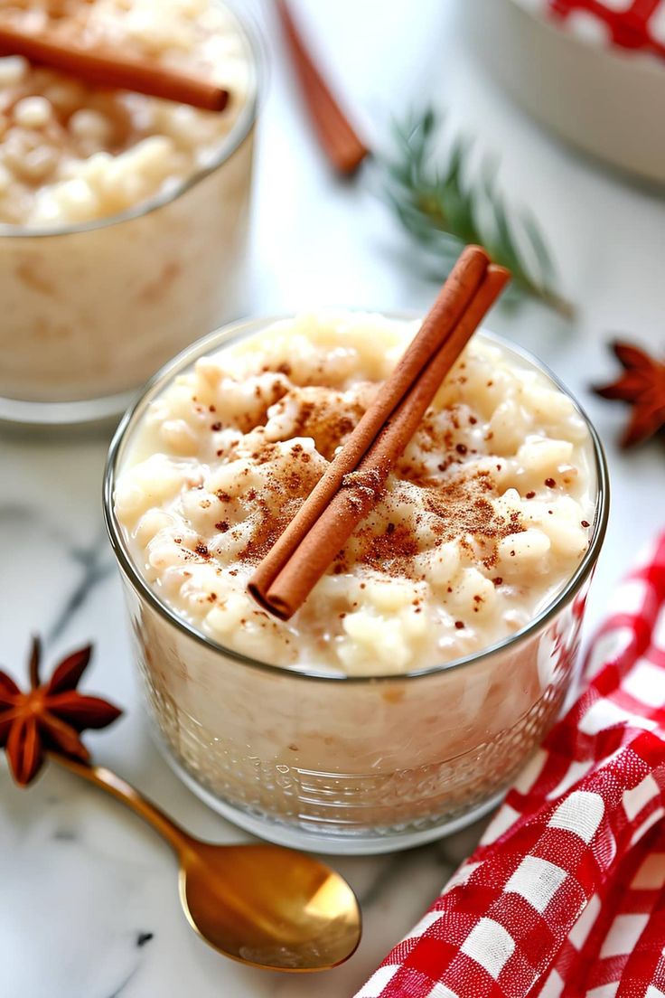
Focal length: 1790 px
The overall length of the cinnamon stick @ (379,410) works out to 80 mm.
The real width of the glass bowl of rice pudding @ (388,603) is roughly 101 mm.
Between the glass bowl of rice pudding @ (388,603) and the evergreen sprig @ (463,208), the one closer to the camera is the glass bowl of rice pudding.
